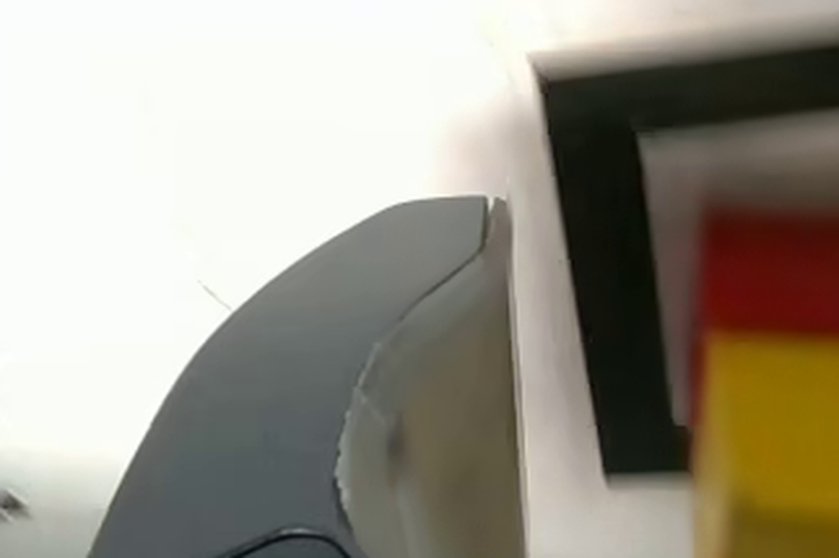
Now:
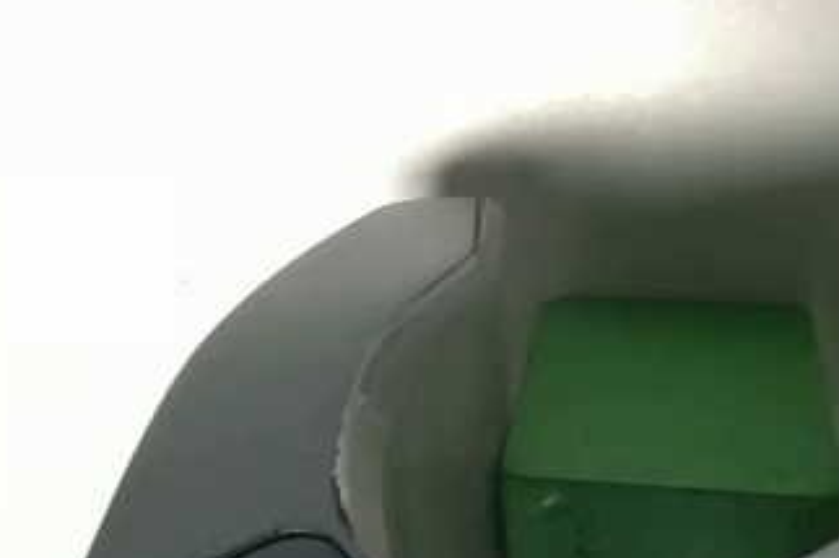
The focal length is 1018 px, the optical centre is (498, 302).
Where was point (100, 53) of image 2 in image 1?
out of view
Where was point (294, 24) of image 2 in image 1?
out of view
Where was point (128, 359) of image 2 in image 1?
out of view
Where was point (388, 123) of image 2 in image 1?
out of view
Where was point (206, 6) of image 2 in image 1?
out of view
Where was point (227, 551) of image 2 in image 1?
on the gripper
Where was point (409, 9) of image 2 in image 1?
out of view
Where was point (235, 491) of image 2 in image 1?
on the gripper
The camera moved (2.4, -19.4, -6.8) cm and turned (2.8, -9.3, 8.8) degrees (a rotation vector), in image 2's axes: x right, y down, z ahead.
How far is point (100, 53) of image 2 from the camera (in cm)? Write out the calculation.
In image 1: out of view, so can't triangulate
Depth by eye ≈ 14.3 cm
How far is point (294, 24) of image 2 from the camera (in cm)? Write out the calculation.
In image 1: out of view, so can't triangulate
Depth by eye ≈ 13.6 cm
